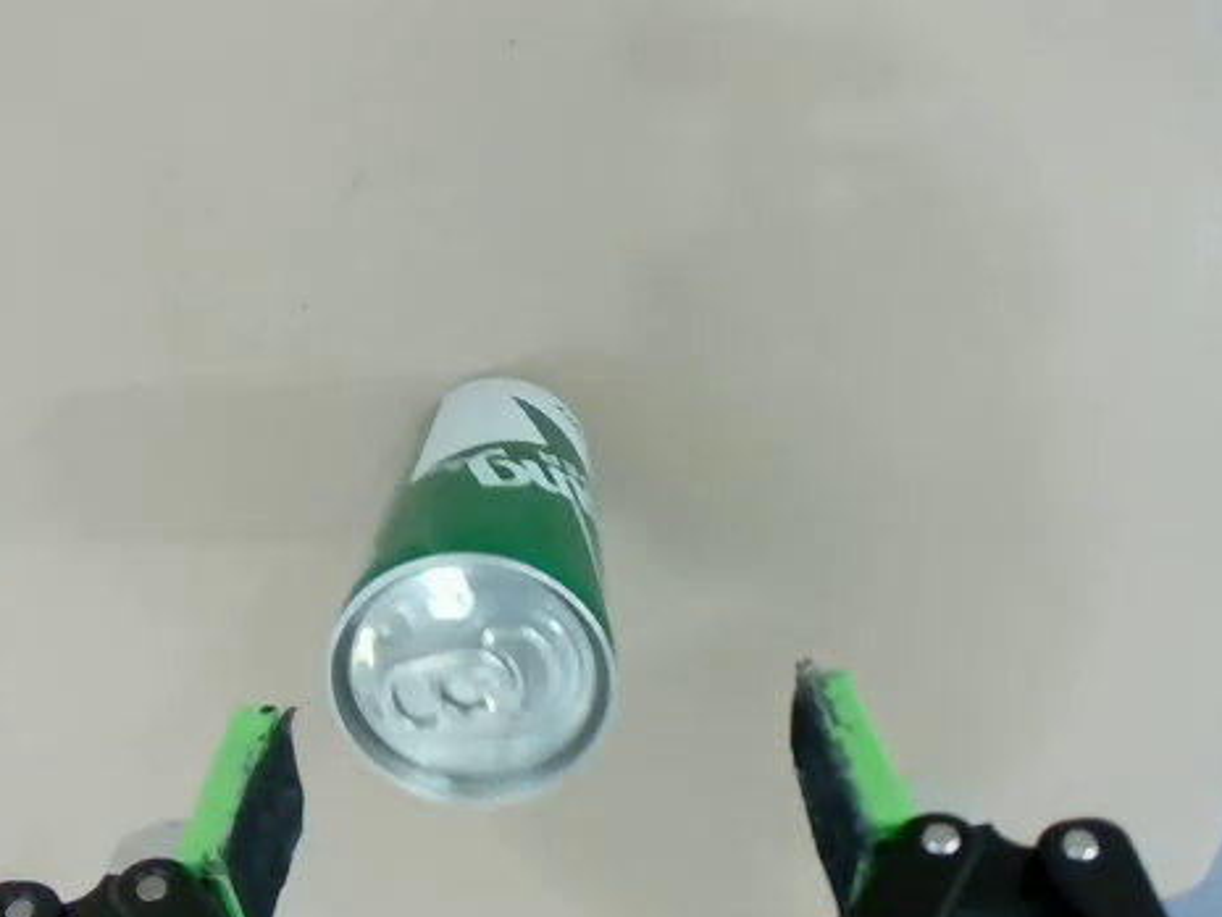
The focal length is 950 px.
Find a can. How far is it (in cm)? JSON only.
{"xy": [479, 600], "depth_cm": 16.0}
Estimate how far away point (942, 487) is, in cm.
29.7
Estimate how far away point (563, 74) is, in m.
0.255
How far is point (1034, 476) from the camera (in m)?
0.297
